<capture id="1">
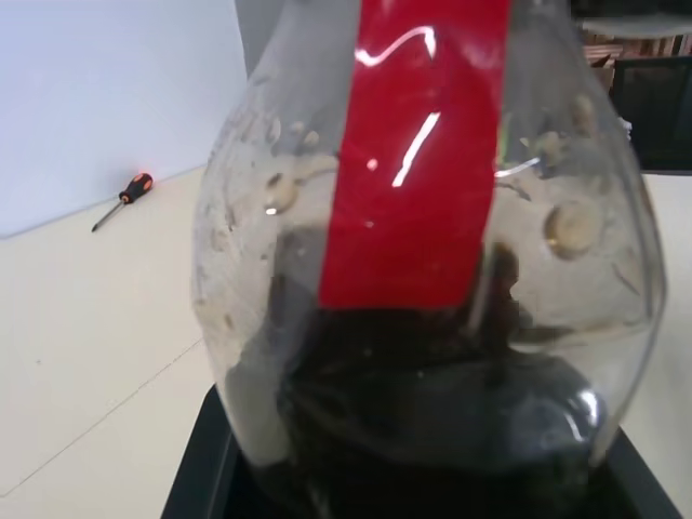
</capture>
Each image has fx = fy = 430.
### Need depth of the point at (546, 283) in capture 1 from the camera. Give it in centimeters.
15.3 cm.

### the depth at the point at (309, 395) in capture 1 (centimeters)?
8.8 cm.

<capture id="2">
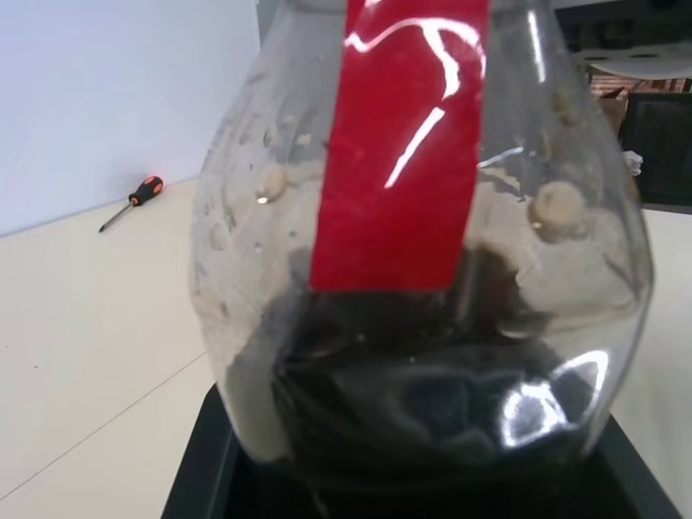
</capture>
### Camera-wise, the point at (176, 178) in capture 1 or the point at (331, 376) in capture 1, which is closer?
The point at (331, 376) in capture 1.

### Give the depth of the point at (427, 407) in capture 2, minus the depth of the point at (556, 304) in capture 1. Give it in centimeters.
-8.8 cm.

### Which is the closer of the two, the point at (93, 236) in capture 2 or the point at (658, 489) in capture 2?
The point at (658, 489) in capture 2.

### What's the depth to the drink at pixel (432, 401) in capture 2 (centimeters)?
6.4 cm.

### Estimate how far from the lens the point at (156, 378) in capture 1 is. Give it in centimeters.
27.6 cm.

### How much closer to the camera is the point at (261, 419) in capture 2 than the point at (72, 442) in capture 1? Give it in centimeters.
16.9 cm.

